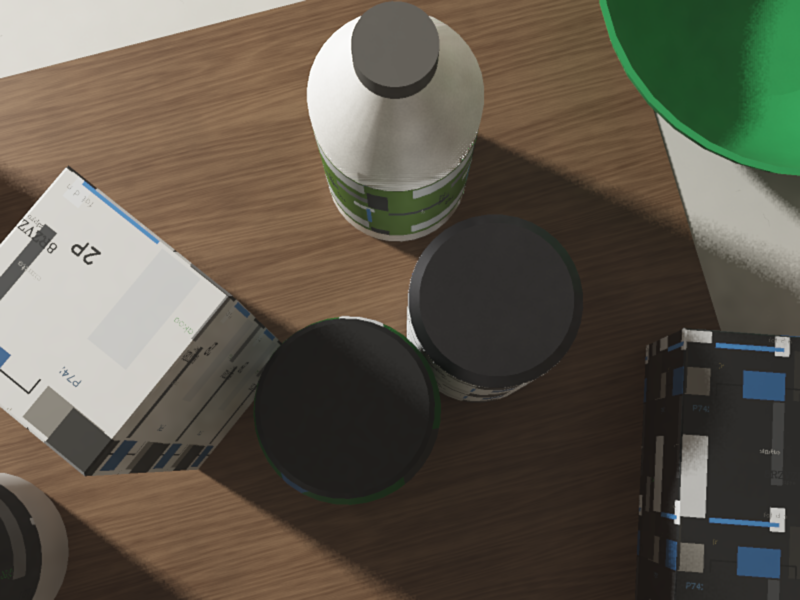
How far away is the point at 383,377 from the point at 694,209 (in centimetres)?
22.5

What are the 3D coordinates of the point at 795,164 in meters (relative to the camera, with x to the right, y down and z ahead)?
(0.179, -0.061, 0.520)

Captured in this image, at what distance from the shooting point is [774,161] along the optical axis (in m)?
0.52

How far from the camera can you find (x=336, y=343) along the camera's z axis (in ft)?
1.34

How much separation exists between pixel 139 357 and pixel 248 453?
19.8cm

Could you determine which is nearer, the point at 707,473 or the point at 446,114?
the point at 446,114

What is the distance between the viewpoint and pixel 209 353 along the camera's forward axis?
384 mm

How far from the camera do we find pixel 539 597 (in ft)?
1.75

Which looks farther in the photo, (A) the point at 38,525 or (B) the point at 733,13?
(B) the point at 733,13

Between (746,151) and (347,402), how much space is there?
0.790ft

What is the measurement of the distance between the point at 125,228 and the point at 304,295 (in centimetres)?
20.0

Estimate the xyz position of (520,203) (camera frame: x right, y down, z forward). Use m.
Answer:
(0.059, -0.047, 0.558)

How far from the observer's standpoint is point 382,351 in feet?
1.34

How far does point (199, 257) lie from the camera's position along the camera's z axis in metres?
0.56

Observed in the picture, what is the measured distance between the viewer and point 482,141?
563 millimetres

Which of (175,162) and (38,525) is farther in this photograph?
(175,162)

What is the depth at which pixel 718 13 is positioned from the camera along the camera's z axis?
1.860 feet
